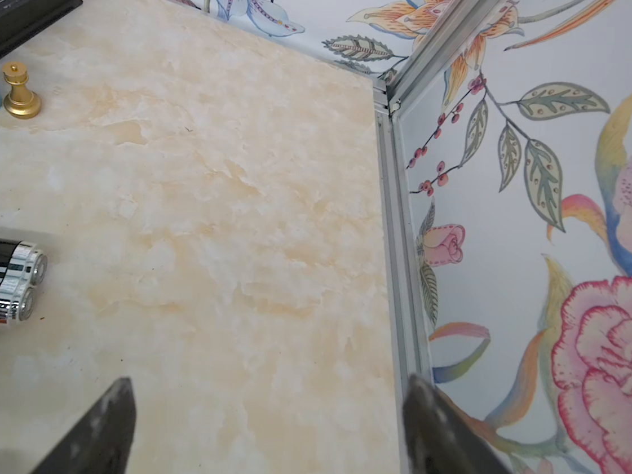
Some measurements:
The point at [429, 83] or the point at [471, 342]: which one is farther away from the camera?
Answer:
The point at [429, 83]
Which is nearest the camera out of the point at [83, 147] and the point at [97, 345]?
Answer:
The point at [97, 345]
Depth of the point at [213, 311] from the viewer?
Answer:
Around 31.9 centimetres
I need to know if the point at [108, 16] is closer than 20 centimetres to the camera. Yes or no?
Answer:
No
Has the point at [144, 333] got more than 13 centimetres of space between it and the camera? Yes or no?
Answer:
Yes
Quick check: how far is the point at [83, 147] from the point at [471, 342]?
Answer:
Around 42.2 centimetres
